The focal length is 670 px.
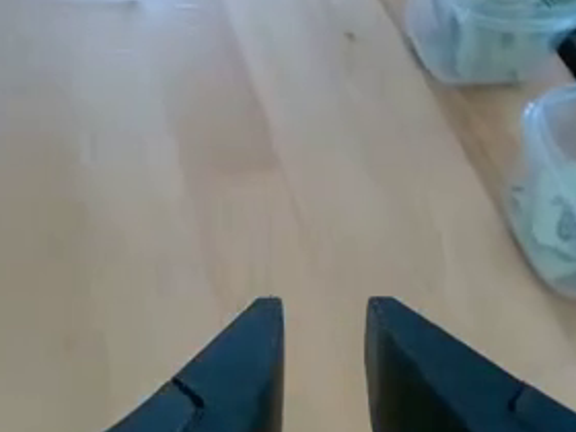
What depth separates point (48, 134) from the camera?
0.300 meters

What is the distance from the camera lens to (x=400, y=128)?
0.341 meters

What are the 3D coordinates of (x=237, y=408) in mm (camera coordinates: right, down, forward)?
(-5, 20, 68)

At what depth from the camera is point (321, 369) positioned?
258 millimetres

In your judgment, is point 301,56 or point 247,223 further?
point 301,56

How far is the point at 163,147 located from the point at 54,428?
136 millimetres

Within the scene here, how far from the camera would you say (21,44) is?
0.331m

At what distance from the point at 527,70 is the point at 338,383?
0.685ft

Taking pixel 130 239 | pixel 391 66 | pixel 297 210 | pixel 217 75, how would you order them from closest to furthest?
1. pixel 130 239
2. pixel 297 210
3. pixel 217 75
4. pixel 391 66

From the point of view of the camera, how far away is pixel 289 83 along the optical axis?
34.6cm

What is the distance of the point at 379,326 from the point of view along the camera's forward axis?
9.5cm

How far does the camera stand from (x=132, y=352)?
0.247 m

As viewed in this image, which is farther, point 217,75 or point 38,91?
point 217,75

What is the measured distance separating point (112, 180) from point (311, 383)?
124 mm

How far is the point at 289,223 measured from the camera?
295 mm

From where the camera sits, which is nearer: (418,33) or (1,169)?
(1,169)

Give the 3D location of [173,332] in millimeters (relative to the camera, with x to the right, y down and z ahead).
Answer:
(-45, 45, 255)

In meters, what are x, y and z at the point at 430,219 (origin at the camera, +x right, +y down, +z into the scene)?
(0.065, 0.001, 0.311)

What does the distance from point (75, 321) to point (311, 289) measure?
9.6 cm

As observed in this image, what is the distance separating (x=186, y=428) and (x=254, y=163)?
0.252 metres

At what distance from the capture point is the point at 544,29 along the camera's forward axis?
32.5 centimetres

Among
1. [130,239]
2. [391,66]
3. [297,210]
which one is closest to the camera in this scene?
[130,239]

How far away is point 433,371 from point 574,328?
0.778 ft
